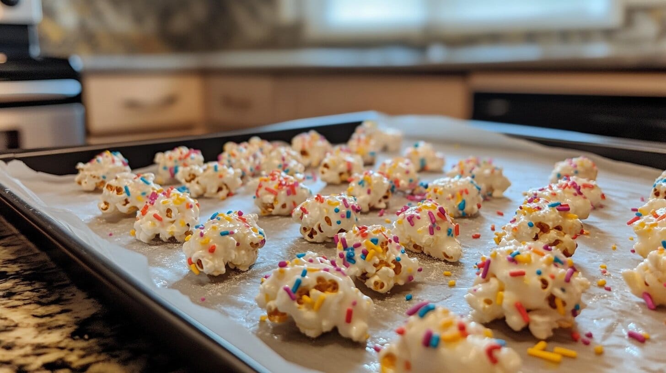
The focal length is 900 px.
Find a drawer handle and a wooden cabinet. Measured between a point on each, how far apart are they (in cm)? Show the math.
Drawer handle: pixel (151, 103), depth ≈ 296.5 cm
Wooden cabinet: pixel (142, 103), depth ≈ 293.7 cm
Difference across the image ≈ 2.5 cm
Depth difference = 296.5 - 293.7 = 2.8 cm
Total distance = √(difference across the image² + depth difference²) = √(2.5² + 2.8²) = 3.8 cm
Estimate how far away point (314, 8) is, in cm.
315.4
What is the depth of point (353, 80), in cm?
282.0
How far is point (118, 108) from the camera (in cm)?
285.6
